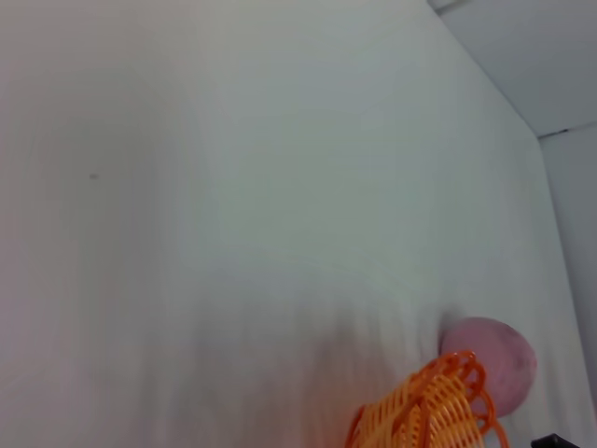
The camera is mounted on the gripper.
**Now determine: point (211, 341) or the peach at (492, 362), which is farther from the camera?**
Of the two, point (211, 341) and the peach at (492, 362), the farther is the peach at (492, 362).

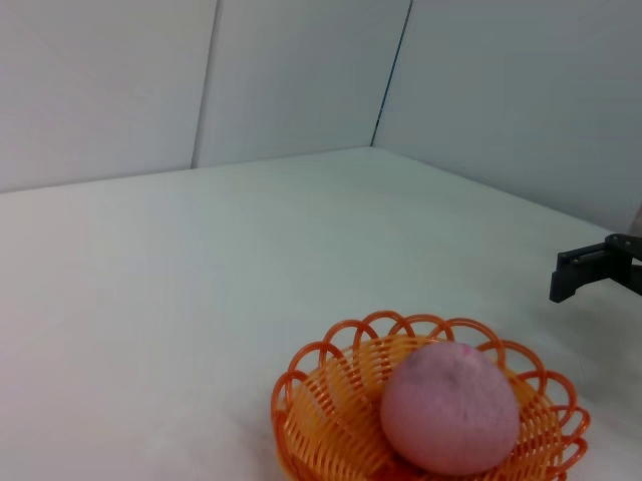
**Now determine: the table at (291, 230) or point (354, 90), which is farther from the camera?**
Of the two, the table at (291, 230) and point (354, 90), the farther is point (354, 90).

